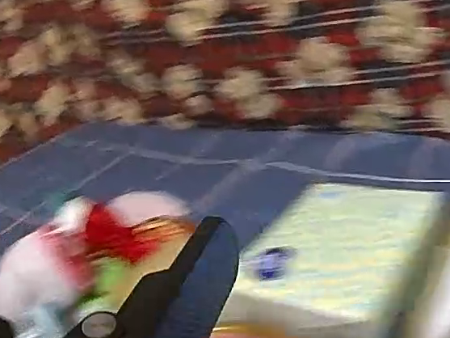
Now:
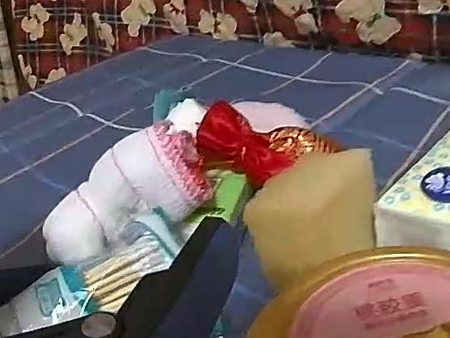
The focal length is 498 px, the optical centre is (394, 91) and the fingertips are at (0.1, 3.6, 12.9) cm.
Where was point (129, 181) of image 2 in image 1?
[22, 278]
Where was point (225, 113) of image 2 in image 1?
[105, 209]
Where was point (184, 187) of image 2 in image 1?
[70, 278]
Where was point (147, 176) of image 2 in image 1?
[37, 273]
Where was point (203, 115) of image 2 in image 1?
[89, 211]
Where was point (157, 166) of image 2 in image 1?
[45, 264]
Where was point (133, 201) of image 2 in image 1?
[27, 295]
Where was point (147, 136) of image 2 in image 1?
[36, 238]
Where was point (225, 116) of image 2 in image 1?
[104, 212]
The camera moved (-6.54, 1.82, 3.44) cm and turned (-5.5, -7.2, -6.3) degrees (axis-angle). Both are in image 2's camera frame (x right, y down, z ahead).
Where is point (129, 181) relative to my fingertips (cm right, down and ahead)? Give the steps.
In image 1: (22, 278)
Lens distortion: too large to triangulate
Depth ≈ 21.2 cm
Right of the camera ≈ -12.7 cm
Down from the camera ≈ 4.3 cm
Offset = (right, down, depth) - fingertips = (-12.7, 4.3, 21.2) - (0.1, 3.6, 12.9) = (-12.8, 0.7, 8.3) cm
Is that point where the fingertips would close? no
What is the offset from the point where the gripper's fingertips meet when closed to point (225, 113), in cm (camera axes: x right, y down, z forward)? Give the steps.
In image 1: (105, 209)
Lens distortion: too large to triangulate
Depth ≈ 27.4 cm
Right of the camera ≈ -9.7 cm
Down from the camera ≈ 1.3 cm
Offset = (right, down, depth) - fingertips = (-9.7, 1.3, 27.4) - (0.1, 3.6, 12.9) = (-9.8, -2.3, 14.5) cm
Is that point where the fingertips would close? no
